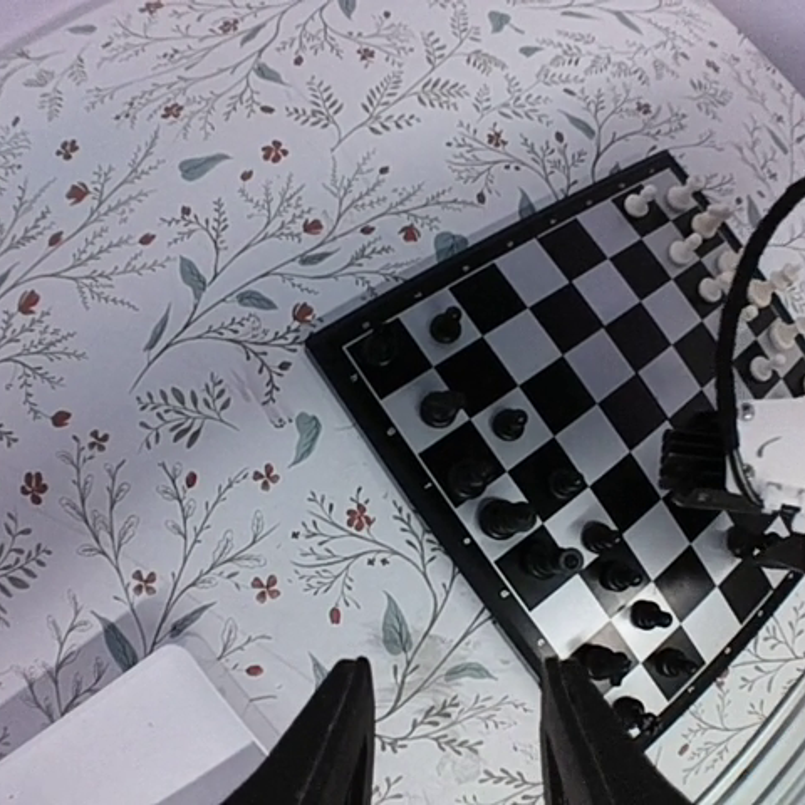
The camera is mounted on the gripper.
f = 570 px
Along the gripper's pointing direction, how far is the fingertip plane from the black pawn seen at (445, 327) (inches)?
8.3 in
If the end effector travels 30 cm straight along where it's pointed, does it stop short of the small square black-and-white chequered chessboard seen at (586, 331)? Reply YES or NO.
NO
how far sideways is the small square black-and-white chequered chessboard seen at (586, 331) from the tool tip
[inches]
2.7 in to the right
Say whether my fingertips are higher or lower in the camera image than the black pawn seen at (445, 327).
lower
